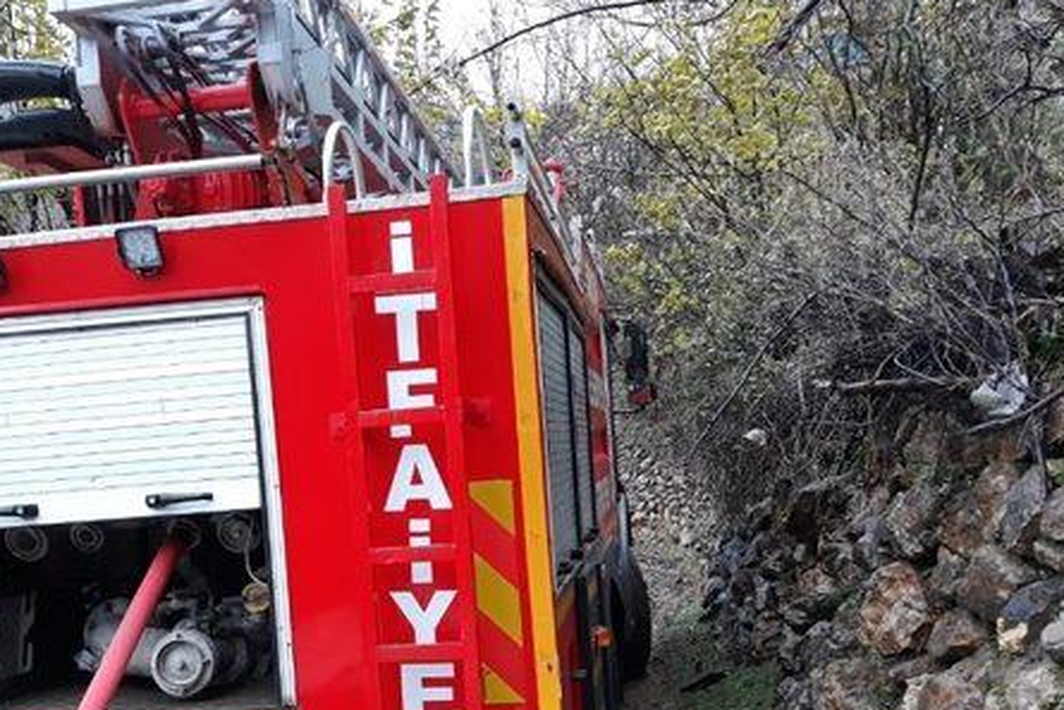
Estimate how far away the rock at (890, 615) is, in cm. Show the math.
Edges: (894, 562), (894, 656)
Actual size: about 35.3 cm
Apparent size = 656 - 562 = 94 px
Focal length: about 1200 px
Distance from the camera = focal length * actual size / apparent size = 1200 * 35.3 / 94 = 450.6 cm
